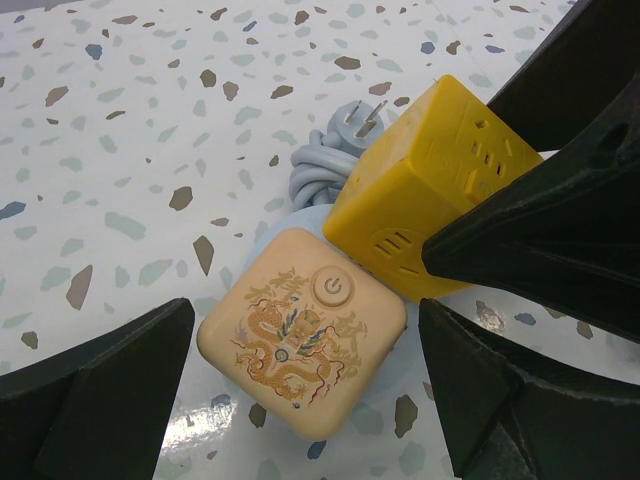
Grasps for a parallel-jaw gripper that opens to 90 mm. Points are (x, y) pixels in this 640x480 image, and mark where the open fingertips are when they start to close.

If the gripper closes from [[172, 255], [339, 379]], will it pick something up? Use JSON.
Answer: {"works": false, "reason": "finger_hits_object"}

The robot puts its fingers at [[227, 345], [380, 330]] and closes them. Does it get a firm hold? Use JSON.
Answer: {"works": false, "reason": "too_narrow"}

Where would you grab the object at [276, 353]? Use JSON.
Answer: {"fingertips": [[191, 353], [413, 321]]}

